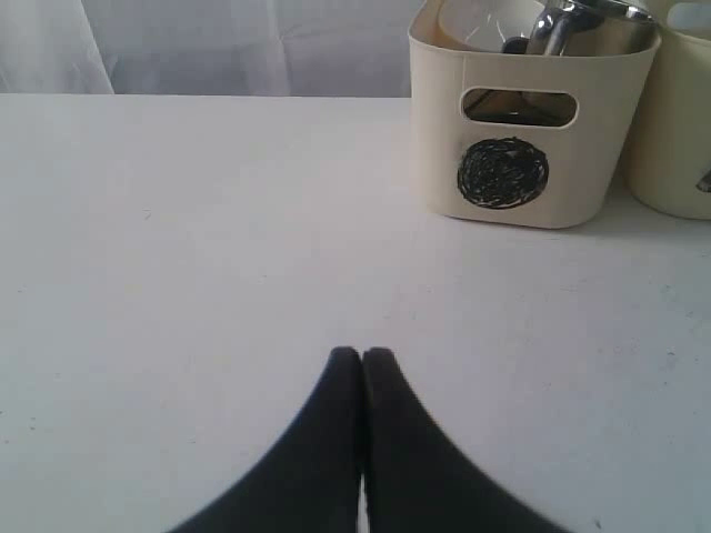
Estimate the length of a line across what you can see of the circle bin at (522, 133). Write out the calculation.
True size: about 15.6 cm
Opposite edges: (412, 102), (625, 138)
Size in the image = sqrt((625 - 412)^2 + (138 - 102)^2) = 216 px
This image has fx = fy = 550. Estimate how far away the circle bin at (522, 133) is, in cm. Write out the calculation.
Distance = focal length * true size / size in the image = 550 * 15.6 / 216 = 39.7 cm
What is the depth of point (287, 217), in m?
0.478
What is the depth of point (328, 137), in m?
0.609
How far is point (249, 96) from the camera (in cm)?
71.9
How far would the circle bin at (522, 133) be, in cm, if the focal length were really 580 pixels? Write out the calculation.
Distance = focal length * true size / size in the image = 580 * 15.6 / 216 = 41.9 cm
